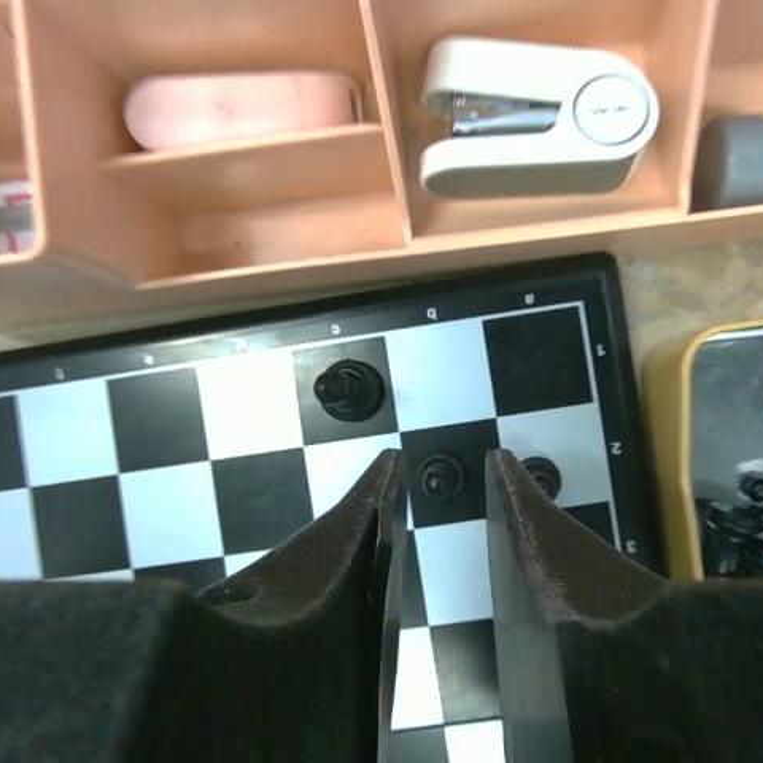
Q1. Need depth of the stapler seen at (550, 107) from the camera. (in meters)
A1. 0.187 meters

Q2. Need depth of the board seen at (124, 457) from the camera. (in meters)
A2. 0.227 meters

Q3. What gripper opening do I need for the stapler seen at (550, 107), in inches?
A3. 1.5 inches

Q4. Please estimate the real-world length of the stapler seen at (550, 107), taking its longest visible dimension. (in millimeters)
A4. 59 millimeters

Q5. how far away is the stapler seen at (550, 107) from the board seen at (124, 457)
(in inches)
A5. 6.8 inches

